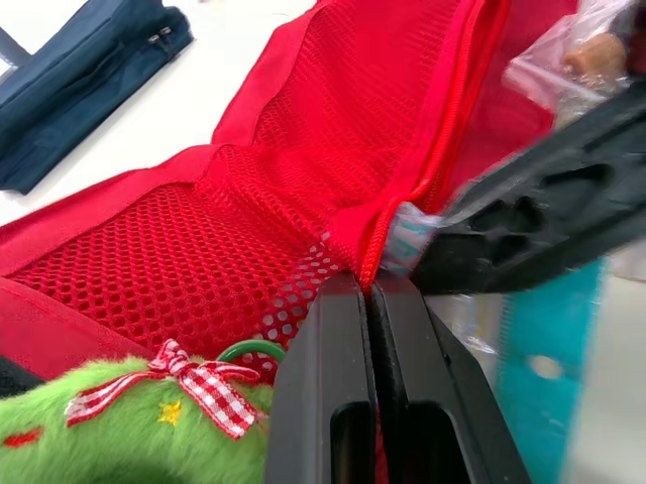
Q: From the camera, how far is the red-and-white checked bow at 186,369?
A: 7.7 cm
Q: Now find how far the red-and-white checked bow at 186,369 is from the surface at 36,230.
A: 9.1 cm
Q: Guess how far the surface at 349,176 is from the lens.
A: 13.4 cm
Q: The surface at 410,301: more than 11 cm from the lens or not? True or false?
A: false
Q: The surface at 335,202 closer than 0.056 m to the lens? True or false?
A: false
